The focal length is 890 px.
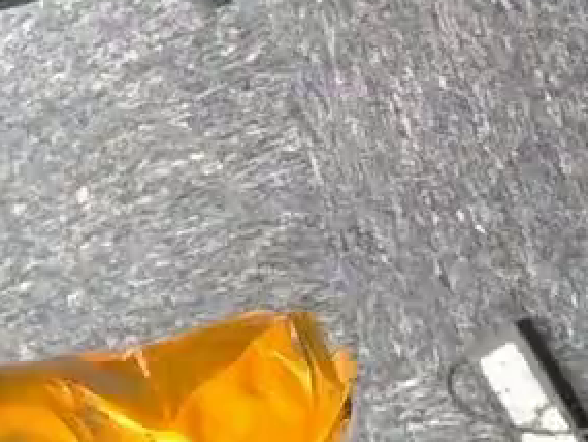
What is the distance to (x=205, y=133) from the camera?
2.892 ft

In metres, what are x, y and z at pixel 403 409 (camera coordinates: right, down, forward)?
(0.095, 0.161, 0.766)

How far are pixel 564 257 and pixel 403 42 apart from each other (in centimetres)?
22.4

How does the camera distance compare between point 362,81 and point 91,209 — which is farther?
point 91,209

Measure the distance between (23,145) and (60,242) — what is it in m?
0.128

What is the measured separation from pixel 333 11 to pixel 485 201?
22.1 centimetres

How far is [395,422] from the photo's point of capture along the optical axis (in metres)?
0.773

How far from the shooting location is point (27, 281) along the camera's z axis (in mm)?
1062

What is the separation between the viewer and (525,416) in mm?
679

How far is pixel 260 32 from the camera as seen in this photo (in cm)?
82.9

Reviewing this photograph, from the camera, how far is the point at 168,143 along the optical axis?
2.991ft

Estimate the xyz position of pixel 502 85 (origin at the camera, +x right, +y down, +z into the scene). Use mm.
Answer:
(166, -108, 689)

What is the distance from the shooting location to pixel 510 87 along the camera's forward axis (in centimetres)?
68.5

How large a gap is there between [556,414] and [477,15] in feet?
1.039

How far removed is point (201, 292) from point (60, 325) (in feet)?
0.731

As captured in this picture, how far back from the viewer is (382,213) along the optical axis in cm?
76.5

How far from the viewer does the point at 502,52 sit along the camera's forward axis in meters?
0.686

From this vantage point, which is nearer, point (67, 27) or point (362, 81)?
point (362, 81)

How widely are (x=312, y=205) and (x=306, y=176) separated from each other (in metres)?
0.027

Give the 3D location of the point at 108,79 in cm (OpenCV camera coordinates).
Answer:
(-19.8, -15.3, 95.9)
